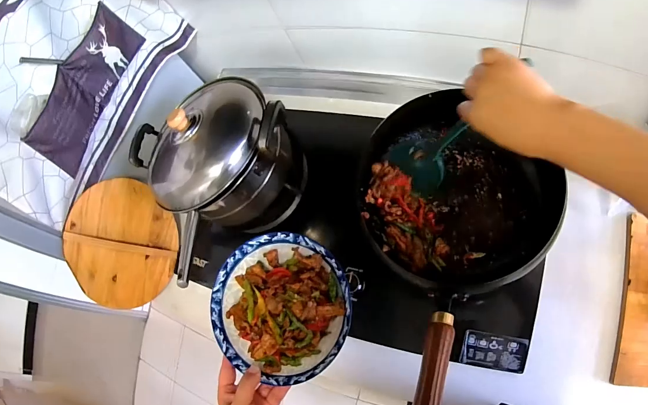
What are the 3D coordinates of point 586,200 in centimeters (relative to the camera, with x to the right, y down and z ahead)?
(49.2, -0.6, 54.9)

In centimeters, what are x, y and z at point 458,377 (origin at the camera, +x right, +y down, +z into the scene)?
(20.6, 28.6, 50.4)

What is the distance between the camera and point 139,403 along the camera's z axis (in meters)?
1.501

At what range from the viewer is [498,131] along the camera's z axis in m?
0.287

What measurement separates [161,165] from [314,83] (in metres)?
0.446

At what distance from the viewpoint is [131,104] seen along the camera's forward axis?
0.706 meters

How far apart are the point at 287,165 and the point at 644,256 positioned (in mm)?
667

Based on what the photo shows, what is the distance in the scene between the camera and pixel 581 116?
220mm

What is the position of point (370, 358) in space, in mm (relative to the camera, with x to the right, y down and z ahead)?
(162, 601, 1290)

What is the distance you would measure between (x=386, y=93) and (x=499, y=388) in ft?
2.080

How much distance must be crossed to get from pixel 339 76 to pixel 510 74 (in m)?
0.585

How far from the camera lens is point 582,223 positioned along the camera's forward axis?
0.535 meters

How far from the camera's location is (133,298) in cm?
69.8

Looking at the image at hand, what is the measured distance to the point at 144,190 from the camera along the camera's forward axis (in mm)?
708

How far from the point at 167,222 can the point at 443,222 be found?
0.577 metres

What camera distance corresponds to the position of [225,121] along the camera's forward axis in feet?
1.896

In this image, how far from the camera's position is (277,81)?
0.938m
